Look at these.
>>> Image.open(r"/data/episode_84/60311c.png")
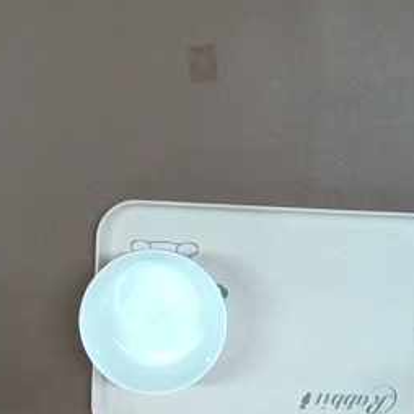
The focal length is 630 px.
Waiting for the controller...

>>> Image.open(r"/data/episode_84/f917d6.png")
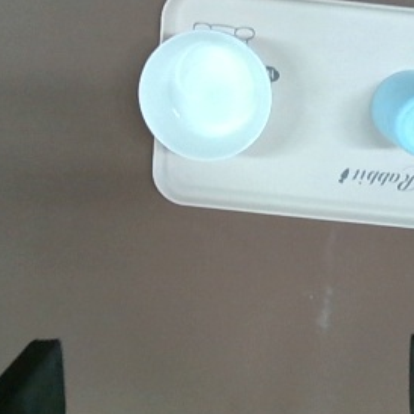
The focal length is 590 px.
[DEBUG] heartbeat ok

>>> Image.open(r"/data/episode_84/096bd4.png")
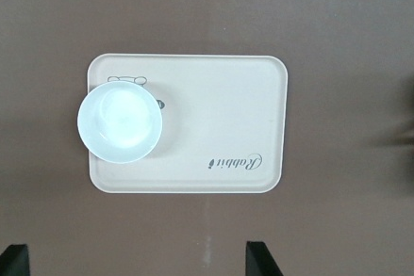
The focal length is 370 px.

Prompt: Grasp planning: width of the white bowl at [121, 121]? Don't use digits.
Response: Five inches.

